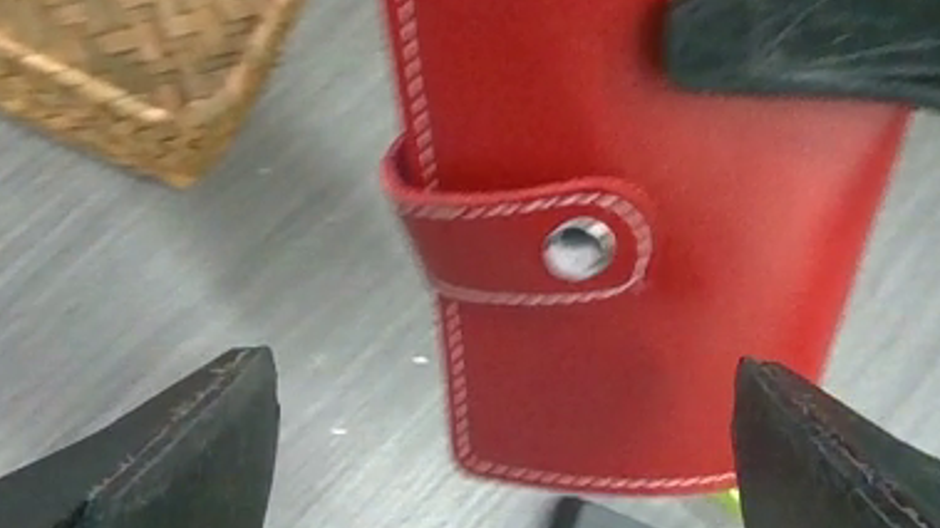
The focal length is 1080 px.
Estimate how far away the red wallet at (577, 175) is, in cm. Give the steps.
Actual size ≈ 7.8 cm
Edge pixels: (383, 182), (891, 164)
Size in the image = √((891 − 383)² + (182 − 164)²) = 508 px
Distance = focal length × actual size ÷ size in the image = 1080 × 7.8 ÷ 508 = 16.6 cm
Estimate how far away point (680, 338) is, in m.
0.18
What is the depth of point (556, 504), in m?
0.36
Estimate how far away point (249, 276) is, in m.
0.34
